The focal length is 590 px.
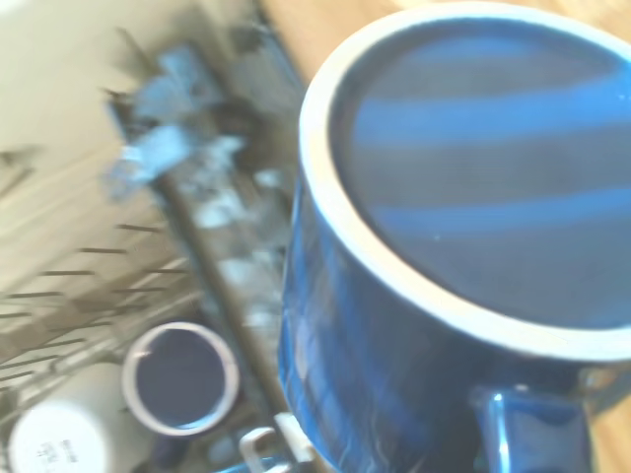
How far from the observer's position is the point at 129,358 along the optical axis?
448mm

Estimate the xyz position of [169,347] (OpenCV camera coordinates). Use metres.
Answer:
(-0.117, 0.081, 0.448)

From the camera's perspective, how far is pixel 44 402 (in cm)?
46.7

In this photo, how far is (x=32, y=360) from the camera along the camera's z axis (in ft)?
1.651

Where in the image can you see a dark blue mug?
[444, 256]

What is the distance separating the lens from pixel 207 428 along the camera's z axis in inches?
17.39

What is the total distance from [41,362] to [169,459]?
14.3cm

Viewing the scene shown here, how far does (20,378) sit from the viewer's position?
0.505m

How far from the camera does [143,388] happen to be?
17.66 inches

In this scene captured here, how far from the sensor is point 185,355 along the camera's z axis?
44.7 centimetres

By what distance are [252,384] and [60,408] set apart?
239 mm

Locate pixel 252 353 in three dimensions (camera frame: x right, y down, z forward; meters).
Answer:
(-0.037, 0.059, 0.308)

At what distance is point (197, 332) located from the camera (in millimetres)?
446

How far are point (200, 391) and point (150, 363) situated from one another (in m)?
0.044
